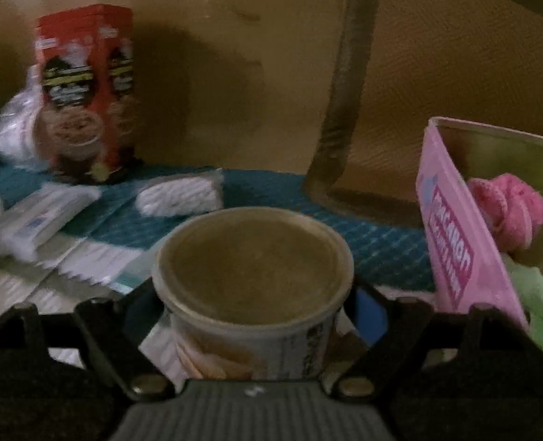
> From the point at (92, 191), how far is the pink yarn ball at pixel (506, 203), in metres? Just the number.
0.337
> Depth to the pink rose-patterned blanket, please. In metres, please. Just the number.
Not in this picture
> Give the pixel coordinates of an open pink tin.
(457, 256)
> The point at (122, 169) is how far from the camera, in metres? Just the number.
0.342
